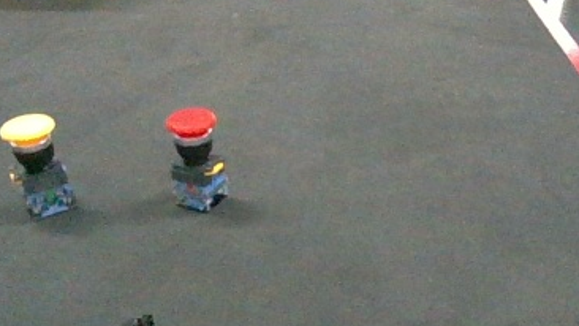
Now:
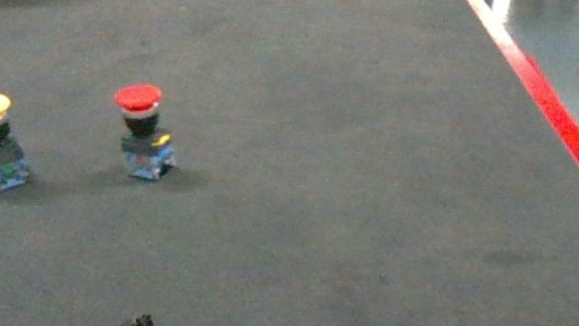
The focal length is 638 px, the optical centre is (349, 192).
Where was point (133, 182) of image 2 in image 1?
[183, 213]
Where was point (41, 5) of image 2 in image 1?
[92, 9]
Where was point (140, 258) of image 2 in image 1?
[189, 307]
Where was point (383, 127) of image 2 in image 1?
[453, 156]
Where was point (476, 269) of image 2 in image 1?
out of view
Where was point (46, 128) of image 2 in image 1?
[93, 147]
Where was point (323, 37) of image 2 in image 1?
[383, 50]
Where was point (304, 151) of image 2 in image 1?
[368, 182]
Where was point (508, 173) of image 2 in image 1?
out of view
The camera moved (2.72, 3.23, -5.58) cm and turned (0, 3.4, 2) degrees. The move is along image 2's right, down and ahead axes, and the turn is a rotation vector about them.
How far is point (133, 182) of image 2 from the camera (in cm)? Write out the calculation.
Match in image 1: (183, 213)
Lens distortion: small
Without the rotation = (183, 213) rotated by (0, -3.4, -2) degrees = (143, 220)
Disparity in y = 220 - 182 = 38 px
Pixels from centre = 220 - 192 = 28 px
Depth = (focal length * move down - pixels from centre * move ahead) / disparity = (638 * 3.23 - 28 * (-5.58)) / 38 = (2060.74 - (-156.24)) / 38 = 2216.98 / 38 = 58.3 cm
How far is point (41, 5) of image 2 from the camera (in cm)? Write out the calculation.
Match in image 1: (92, 9)
Lens distortion: small
Without the rotation = (92, 9) rotated by (0, -3.4, -2) degrees = (40, 14)
Disparity in y = 14 - 5 = 9 px, too small to triangulate
Depth by eye ~ 108.5 cm
